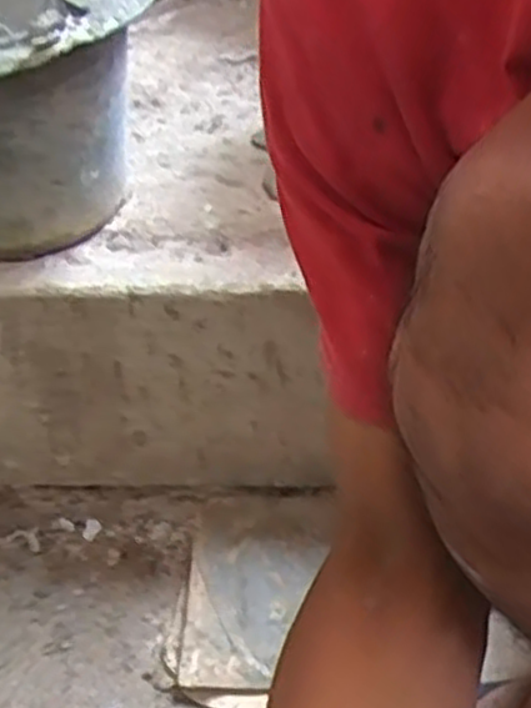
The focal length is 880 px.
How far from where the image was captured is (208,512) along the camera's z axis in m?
0.69

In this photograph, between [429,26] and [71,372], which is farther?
[71,372]

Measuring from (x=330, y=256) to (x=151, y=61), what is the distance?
60.6 centimetres

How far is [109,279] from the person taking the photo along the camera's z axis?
2.023 feet

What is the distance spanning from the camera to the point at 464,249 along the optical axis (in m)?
0.21

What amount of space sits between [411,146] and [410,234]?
33mm

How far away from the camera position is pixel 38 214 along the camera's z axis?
61.0 centimetres

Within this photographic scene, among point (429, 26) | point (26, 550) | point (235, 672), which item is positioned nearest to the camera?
point (429, 26)

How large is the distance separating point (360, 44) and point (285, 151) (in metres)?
0.06

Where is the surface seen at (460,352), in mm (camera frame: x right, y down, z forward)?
(48, 0, 215)

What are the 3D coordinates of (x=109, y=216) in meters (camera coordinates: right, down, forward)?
(-0.116, -0.102, 0.666)

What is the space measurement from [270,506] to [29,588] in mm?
201

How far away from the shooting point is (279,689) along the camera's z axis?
1.309ft

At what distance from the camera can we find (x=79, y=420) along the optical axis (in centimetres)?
68.7

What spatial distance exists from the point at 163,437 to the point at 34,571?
6.16 inches

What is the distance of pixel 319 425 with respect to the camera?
26.23 inches

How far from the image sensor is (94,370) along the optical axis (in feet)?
2.13

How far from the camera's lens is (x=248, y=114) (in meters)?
0.79

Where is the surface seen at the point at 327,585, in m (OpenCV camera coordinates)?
(0.030, 0.111, 0.414)

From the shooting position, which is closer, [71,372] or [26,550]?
[71,372]

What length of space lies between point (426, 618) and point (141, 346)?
31.1cm

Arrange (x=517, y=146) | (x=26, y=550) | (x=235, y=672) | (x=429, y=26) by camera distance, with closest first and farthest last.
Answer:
(x=517, y=146)
(x=429, y=26)
(x=235, y=672)
(x=26, y=550)

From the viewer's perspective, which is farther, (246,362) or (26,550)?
(26,550)
